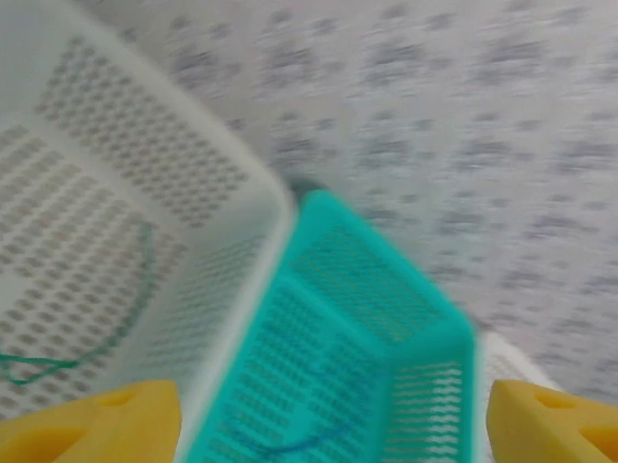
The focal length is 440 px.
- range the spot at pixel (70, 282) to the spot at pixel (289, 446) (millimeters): 234
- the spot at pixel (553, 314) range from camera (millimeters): 520
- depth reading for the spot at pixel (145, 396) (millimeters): 82
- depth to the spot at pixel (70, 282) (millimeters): 335
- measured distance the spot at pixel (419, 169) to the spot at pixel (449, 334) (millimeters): 198
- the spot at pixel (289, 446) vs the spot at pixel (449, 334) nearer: spot at pixel (289, 446)
